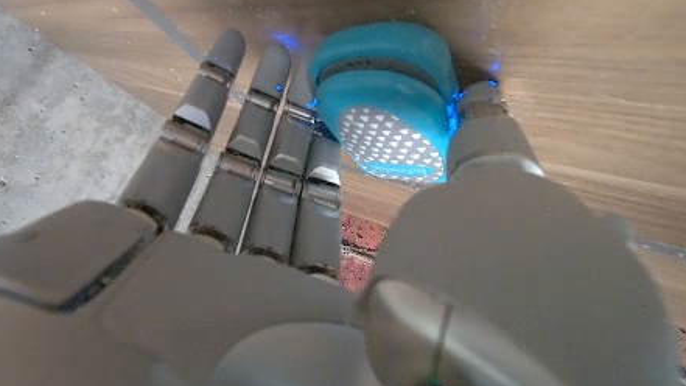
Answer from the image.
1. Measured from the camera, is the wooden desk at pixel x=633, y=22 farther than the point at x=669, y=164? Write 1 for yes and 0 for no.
0
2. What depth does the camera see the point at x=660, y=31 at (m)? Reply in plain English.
The distance between the lens and the point at x=660, y=31 is 0.098 m.
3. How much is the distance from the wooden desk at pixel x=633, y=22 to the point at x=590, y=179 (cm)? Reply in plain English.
The point at x=590, y=179 lies at a distance from the wooden desk at pixel x=633, y=22 of about 10.3 cm.
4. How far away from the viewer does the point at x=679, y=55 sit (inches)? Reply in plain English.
The point at x=679, y=55 is at a depth of 4.1 in.
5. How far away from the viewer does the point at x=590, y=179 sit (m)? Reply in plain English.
The z-distance from the camera to the point at x=590, y=179 is 0.185 m.
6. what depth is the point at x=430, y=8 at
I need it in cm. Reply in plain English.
The range from the camera to the point at x=430, y=8 is 11.1 cm.
